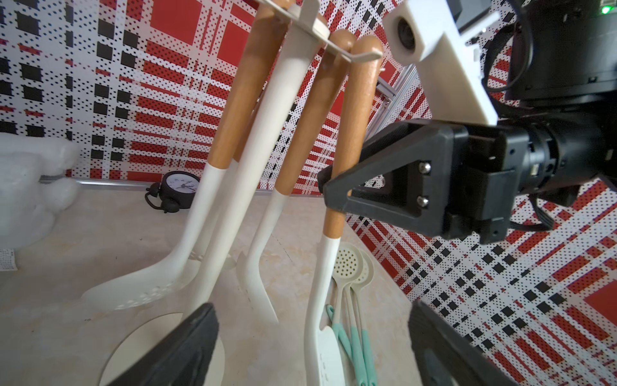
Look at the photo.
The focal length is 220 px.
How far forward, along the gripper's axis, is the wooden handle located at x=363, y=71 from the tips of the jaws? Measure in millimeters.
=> 83
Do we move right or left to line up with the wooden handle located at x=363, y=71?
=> right
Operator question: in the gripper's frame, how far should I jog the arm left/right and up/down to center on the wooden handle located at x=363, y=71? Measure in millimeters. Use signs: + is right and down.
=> (31, -89)
